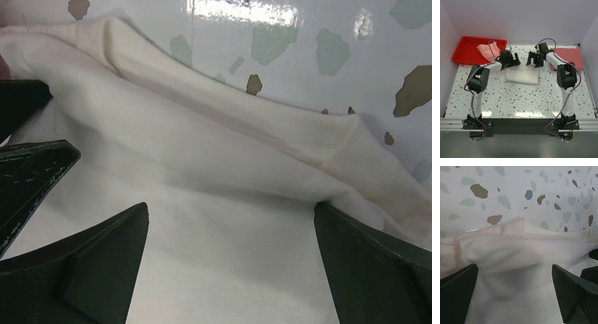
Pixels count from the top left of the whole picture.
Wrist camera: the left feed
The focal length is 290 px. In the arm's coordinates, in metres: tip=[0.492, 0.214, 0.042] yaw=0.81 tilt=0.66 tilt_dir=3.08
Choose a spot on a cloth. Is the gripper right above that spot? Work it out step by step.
Cloth: at (213, 163)
Going straight down, the gripper lands at: (242, 198)
Offset right in the image ≈ -0.016 m
Offset up in the image ≈ 0.019 m
Image right, in the arm's axes = (cos(yaw), sin(yaw)) = (cos(0.81), sin(0.81)) = (0.689, 0.724)
Image up, in the arm's axes = (-sin(yaw), cos(yaw)) = (-0.724, 0.689)
Move = offset right * image right + offset up * image up = -0.016 * (0.689, 0.724) + 0.019 * (-0.724, 0.689) = (-0.025, 0.002) m
Goal = tip + move = (0.492, 0.214) + (-0.025, 0.002) = (0.467, 0.216) m
Distance to move = sqrt((-0.025)^2 + 0.002^2) = 0.025 m
Lined up (within 0.02 m)? 0.025 >= 0.02, so no
